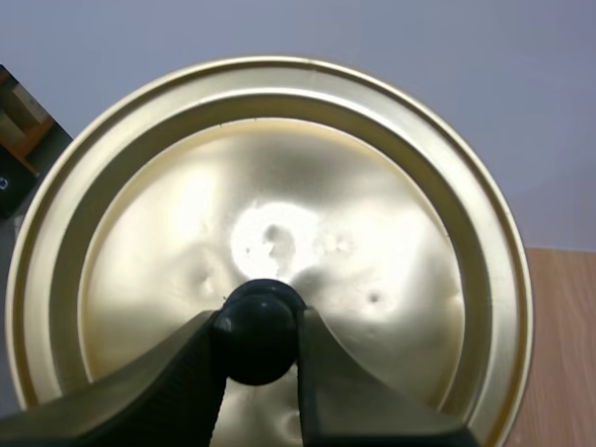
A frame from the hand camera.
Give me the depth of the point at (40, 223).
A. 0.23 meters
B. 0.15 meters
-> B. 0.15 meters
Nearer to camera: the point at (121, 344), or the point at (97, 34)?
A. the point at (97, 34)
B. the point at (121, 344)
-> B. the point at (121, 344)
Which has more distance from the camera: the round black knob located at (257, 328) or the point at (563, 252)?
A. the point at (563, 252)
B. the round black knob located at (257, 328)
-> A. the point at (563, 252)
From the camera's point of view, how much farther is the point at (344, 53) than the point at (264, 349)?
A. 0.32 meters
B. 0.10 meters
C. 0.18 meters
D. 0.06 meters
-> C. 0.18 meters
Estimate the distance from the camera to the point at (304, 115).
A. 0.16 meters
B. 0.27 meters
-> A. 0.16 meters
